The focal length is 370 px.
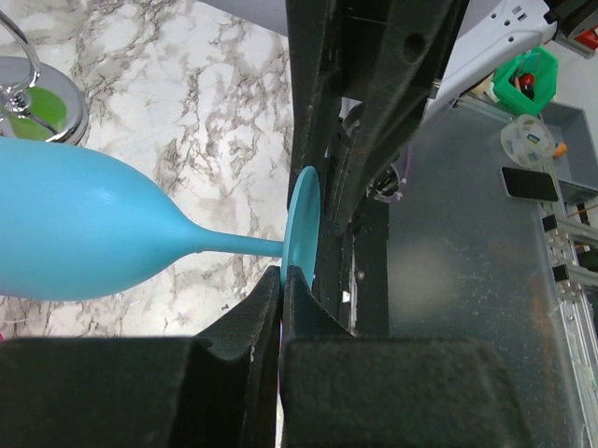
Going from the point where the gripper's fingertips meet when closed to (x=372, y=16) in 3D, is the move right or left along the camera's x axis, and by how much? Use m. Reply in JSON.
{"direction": "right", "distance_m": 0.036}

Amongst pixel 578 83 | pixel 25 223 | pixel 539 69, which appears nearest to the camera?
pixel 25 223

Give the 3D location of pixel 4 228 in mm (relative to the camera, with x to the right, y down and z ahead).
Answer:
(-112, 0, 136)

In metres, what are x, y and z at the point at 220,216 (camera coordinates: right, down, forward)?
(-0.112, -0.017, 0.501)

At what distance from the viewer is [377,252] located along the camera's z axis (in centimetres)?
57.5

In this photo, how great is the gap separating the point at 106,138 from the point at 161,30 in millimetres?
225

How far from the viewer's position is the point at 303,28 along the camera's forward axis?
0.455 feet

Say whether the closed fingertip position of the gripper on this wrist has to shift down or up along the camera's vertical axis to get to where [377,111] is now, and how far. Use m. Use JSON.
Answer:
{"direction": "up", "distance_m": 0.065}

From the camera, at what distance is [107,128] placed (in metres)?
0.49

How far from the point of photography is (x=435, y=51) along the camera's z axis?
0.15 m

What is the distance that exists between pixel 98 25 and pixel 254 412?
656mm

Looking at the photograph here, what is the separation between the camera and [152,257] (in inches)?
6.36

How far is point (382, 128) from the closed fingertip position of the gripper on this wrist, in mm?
72

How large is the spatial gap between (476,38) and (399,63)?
14.37 inches

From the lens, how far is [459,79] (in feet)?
1.42

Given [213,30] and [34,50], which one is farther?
[213,30]

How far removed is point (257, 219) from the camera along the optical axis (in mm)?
521

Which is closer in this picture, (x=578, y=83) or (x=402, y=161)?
(x=402, y=161)

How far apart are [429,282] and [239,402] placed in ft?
1.91

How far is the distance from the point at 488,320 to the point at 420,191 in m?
0.25

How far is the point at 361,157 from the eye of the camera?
0.15m

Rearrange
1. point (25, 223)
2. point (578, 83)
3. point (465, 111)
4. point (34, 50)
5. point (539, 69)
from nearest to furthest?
point (25, 223)
point (34, 50)
point (465, 111)
point (539, 69)
point (578, 83)

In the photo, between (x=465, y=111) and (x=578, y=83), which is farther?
(x=578, y=83)

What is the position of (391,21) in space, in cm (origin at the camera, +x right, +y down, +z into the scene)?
(3.1, -7.3, 12.8)

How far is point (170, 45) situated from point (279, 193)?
298mm

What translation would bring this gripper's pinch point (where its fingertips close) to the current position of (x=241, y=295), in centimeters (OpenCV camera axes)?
(-7.1, 6.7, 32.2)

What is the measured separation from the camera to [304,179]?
15.5cm
